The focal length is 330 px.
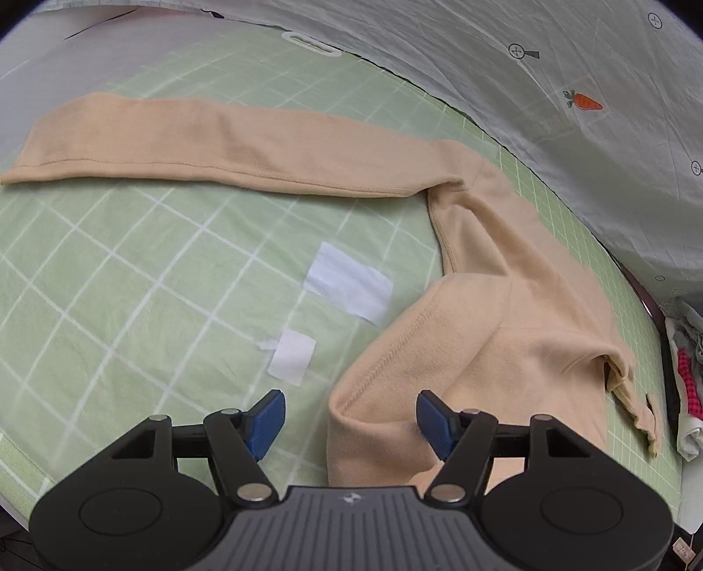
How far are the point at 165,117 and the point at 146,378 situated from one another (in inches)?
8.50

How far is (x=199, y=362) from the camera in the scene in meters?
0.16

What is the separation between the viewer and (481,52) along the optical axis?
0.36 meters

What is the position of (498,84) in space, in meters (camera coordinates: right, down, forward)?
(0.245, -0.388, 0.396)

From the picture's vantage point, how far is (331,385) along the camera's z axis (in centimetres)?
18.3

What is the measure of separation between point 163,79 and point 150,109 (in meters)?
0.06

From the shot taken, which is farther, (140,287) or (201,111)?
(201,111)

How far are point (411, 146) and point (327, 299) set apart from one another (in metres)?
0.22

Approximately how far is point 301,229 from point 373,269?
0.06m

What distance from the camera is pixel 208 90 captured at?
0.770 ft

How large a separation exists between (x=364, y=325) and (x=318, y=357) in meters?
0.04

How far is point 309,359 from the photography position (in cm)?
18.3

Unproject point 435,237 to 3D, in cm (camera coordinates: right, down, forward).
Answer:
(7.4, -7.1, 27.1)

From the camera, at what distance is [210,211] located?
0.19 m

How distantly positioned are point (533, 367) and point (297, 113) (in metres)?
0.30

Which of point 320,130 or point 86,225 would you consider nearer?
point 86,225

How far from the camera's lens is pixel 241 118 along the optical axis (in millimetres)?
235

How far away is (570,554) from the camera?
0.04 m

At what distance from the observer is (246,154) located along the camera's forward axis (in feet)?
0.73

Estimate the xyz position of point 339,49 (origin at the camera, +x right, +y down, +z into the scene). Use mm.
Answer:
(-16, -422, 383)

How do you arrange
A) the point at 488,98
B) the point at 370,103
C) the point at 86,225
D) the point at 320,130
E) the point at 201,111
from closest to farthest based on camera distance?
the point at 86,225
the point at 201,111
the point at 320,130
the point at 370,103
the point at 488,98

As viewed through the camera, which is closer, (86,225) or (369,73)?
(86,225)

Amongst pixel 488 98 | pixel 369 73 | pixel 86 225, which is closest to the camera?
pixel 86 225
